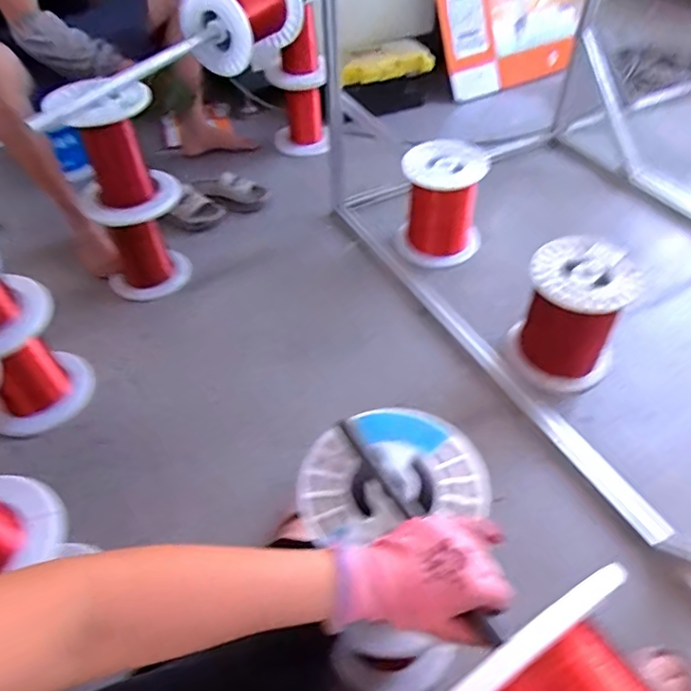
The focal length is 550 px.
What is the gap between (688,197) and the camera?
151.8 centimetres

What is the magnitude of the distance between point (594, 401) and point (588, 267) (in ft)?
0.89

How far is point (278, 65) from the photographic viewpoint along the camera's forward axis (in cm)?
174.9

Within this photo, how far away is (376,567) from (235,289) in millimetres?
1090

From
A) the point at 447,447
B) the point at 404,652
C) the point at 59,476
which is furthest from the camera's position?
the point at 59,476

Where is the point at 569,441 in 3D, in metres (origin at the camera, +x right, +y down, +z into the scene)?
(0.414, 0.178, 1.010)

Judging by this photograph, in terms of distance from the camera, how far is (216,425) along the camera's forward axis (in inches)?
43.15

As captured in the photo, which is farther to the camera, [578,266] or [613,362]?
[613,362]

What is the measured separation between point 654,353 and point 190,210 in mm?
1183

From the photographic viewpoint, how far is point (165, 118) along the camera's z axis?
1.65 meters

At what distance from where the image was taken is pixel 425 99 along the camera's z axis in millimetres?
1895

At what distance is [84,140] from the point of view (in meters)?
1.06

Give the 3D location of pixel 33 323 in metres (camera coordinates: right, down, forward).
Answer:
(-0.578, -0.041, 1.012)

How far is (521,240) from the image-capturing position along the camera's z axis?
5.190 ft

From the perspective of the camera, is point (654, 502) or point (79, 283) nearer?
point (654, 502)

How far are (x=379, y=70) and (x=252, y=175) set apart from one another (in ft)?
1.76

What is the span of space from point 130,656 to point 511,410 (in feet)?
2.81

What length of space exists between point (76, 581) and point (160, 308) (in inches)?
43.39

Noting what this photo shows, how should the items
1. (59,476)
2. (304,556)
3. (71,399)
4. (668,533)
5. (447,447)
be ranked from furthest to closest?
(71,399)
(59,476)
(668,533)
(447,447)
(304,556)

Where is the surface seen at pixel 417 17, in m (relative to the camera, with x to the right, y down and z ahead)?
(0.251, -1.147, 1.908)

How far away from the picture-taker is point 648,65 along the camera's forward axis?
208.6 cm

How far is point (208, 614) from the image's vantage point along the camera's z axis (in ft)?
1.15
